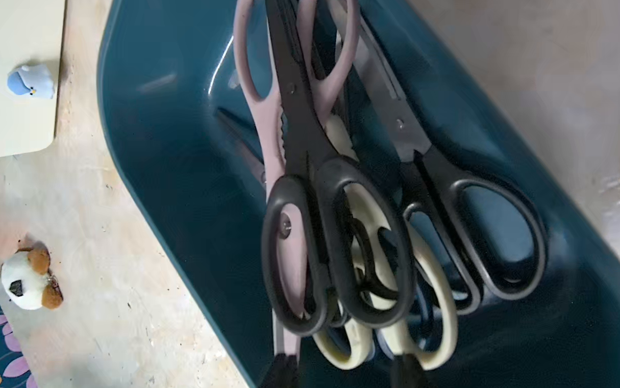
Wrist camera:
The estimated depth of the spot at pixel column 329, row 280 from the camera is 14.5 cm.
